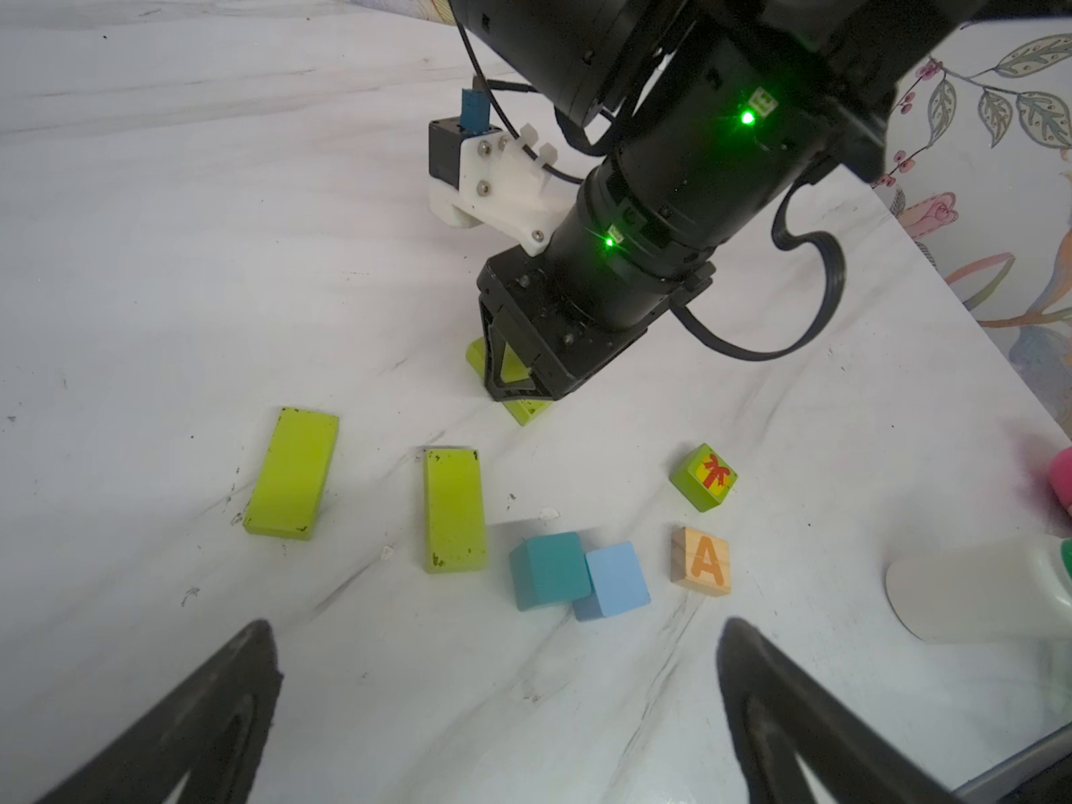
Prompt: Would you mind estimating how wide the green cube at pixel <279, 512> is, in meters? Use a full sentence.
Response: The real-world width of the green cube at pixel <279, 512> is close to 0.031 meters.

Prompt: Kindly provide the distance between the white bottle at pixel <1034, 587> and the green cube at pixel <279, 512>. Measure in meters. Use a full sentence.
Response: The distance from the white bottle at pixel <1034, 587> to the green cube at pixel <279, 512> is 0.394 meters.

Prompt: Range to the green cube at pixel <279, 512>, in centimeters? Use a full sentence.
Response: From where the picture was taken, the green cube at pixel <279, 512> is about 21.7 centimeters away.

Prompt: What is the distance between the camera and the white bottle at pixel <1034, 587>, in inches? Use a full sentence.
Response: Along the camera's viewing axis, the white bottle at pixel <1034, 587> is 9.5 inches out.

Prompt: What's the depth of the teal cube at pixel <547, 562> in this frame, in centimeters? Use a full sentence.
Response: From the lens, the teal cube at pixel <547, 562> is about 22.6 centimeters away.

